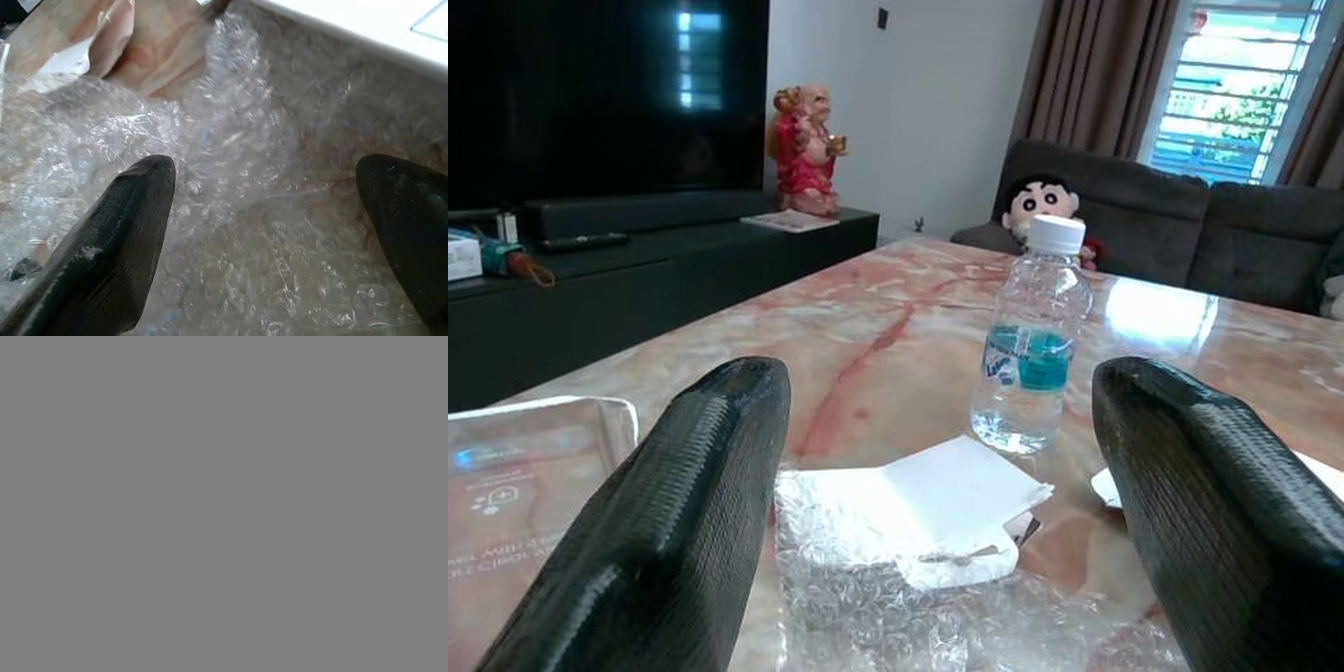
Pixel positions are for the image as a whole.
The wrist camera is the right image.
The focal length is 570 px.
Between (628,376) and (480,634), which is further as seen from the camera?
(628,376)

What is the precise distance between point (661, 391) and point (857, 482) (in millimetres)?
152

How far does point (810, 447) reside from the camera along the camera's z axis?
0.310 metres

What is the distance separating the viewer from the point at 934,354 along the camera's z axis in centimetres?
46.1

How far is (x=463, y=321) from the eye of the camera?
33.99 inches

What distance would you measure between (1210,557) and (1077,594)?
0.187m

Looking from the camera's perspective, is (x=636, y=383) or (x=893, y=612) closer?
(x=893, y=612)

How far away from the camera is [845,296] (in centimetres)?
57.9

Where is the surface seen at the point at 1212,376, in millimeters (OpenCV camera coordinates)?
(275, 36, 503)

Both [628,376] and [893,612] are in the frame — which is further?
[628,376]

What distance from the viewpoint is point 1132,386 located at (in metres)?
0.087

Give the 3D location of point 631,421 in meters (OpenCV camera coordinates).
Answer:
(-0.140, 0.045, 0.291)

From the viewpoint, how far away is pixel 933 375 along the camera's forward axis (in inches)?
16.69

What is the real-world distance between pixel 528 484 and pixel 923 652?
0.589 ft

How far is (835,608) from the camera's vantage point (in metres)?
0.205

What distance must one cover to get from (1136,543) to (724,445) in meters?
0.064

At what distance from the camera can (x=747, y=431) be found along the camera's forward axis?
0.249 ft
